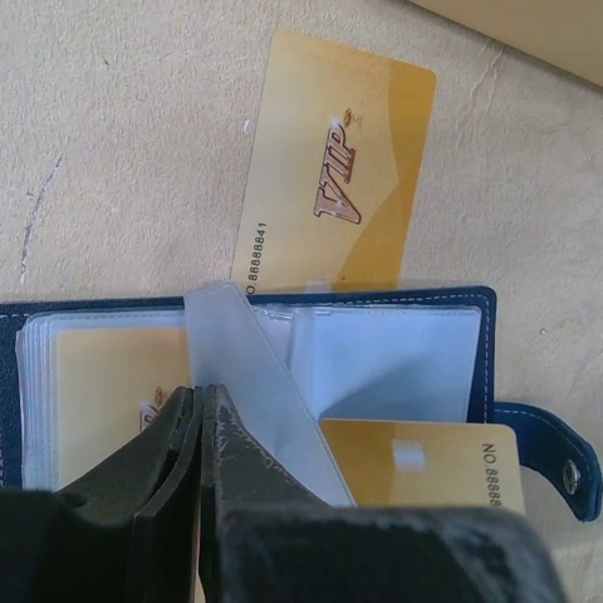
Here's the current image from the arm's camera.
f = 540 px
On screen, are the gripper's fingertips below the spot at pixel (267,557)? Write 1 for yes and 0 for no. 0
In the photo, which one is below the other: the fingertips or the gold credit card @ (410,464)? the gold credit card @ (410,464)
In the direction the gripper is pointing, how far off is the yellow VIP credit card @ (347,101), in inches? 2.9
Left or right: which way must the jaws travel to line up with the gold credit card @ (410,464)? right
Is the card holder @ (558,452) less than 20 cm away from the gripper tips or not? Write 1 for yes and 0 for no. 1
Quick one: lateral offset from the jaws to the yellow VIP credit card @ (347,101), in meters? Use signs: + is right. +0.042
